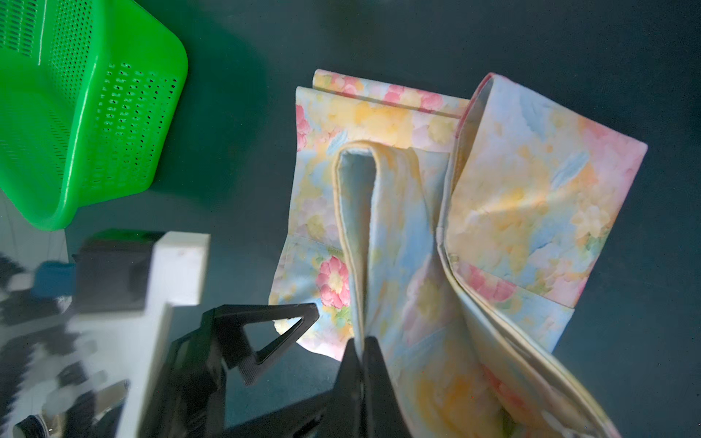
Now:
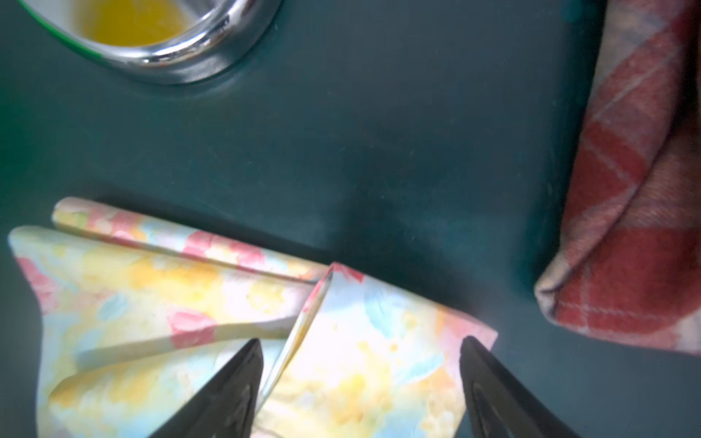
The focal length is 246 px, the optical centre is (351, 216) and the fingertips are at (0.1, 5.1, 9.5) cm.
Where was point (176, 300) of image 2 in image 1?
[378, 134]
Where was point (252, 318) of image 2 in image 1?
[429, 145]
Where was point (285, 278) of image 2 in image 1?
[455, 117]
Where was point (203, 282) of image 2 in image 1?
[398, 116]
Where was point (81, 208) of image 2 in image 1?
[327, 73]
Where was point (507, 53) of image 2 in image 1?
out of view
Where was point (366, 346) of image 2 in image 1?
[527, 150]
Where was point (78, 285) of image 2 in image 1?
[321, 126]
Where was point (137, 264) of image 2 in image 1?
[360, 105]
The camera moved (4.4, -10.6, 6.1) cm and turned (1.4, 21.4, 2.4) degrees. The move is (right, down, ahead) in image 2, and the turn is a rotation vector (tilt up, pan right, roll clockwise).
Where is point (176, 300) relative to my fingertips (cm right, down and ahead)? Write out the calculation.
Match in image 1: (378, 134)
Lens distortion: small, but non-square pixels can throw off triangulation
Estimated depth ≈ 14.1 cm
Right of the camera ≈ -10.1 cm
Down from the camera ≈ 4.5 cm
From the fingertips = (right, down, depth) - fingertips = (-10.1, 4.5, 14.1) - (0.1, 5.1, 9.5) = (-10.2, -0.6, 4.6) cm
If I closed now, would that point be between the fingertips? no
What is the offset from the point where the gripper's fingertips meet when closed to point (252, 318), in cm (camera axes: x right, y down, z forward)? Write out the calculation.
Match in image 1: (429, 145)
Lens distortion: small, but non-square pixels can throw off triangulation
Estimated depth ≈ 14.4 cm
Right of the camera ≈ -5.8 cm
Down from the camera ≈ 5.6 cm
From the fingertips = (right, down, depth) - fingertips = (-5.8, 5.6, 14.4) - (0.1, 5.1, 9.5) = (-5.9, 0.5, 4.9) cm
If I closed now, would that point be between the fingertips? no
